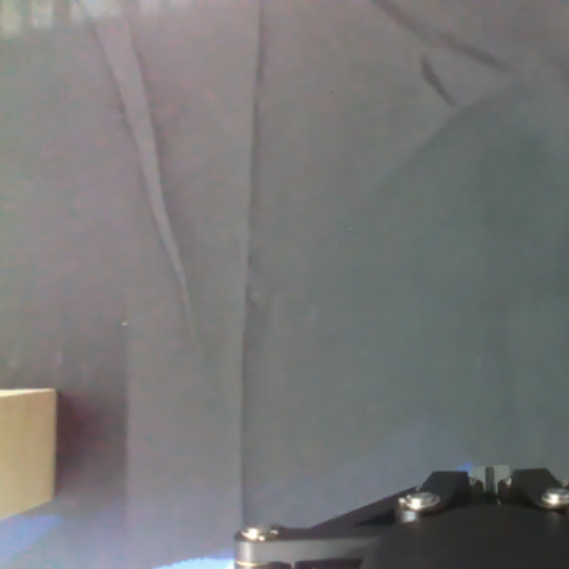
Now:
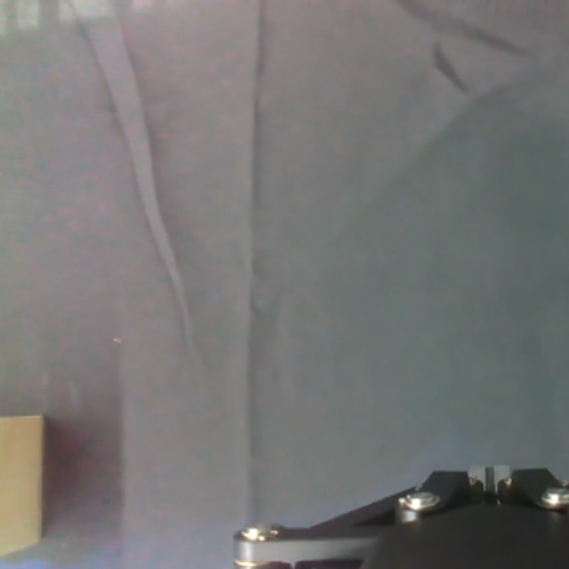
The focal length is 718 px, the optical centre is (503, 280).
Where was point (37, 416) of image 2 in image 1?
[51, 391]
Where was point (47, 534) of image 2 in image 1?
[58, 494]
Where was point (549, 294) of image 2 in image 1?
[519, 295]
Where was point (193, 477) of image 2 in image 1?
[192, 450]
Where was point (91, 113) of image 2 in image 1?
[100, 112]
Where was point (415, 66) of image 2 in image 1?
[404, 77]
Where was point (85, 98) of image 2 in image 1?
[95, 96]
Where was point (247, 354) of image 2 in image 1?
[243, 341]
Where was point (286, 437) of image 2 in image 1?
[276, 417]
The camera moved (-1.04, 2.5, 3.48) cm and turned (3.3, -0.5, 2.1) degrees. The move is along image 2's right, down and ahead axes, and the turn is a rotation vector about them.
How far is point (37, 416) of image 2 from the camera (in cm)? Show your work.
Same point in image 1: (51, 391)
Lens distortion: small
With the camera's turn undone = (51, 391) rotated by (-3.3, 0.5, -2.1) degrees = (60, 450)
Parallax in y = 450 - 416 = 34 px
Pixels from centre = 450 - 280 = 170 px
Depth = (focal length * move down - pixels from centre * move ahead) / parallax = (718 * 2.5 - 170 * 3.48) / 34 = (1795 - 591.6) / 34 = 1203.4 / 34 = 35.4 cm
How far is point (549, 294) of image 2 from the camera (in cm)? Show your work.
Same point in image 1: (519, 295)
Lens distortion: small
With the camera's turn undone = (519, 295) rotated by (-3.3, 0.5, -2.1) degrees = (527, 336)
Parallax in y = 336 - 294 = 42 px
Pixels from centre = 336 - 280 = 56 px
Depth = (focal length * move down - pixels from centre * move ahead) / parallax = (718 * 2.5 - 56 * 3.48) / 42 = (1795 - 194.88) / 42 = 1600.12 / 42 = 38.1 cm
